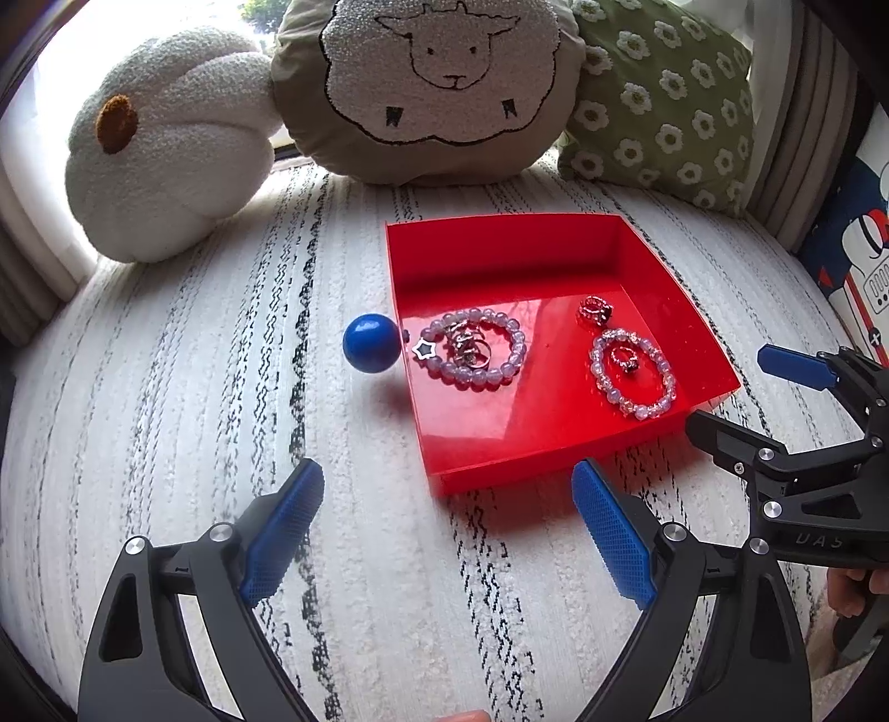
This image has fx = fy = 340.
In this photo, the way the star charm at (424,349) must go, left or right, to reach the green daisy cushion at (662,116) is right.
Looking at the image, the green daisy cushion at (662,116) is positioned relative to the star charm in this vertical direction: up.
Which way the blue ball moves to reach the white flower cushion at (205,149), left or right in the image: left.
In image terms, the vertical direction the star charm must move to reach the white flower cushion at (205,149) is up.
Vertical direction in the photo, the red tray at (532,266) to the sheep cushion at (399,91): up.
the depth move for the blue ball to reach the red tray at (532,266), relative to the camera, is farther
In this shot, the vertical image direction of the green daisy cushion at (662,116) with respect to the blue ball is up.
Distance to the camera of the blue ball, compared with the green daisy cushion at (662,116): closer.
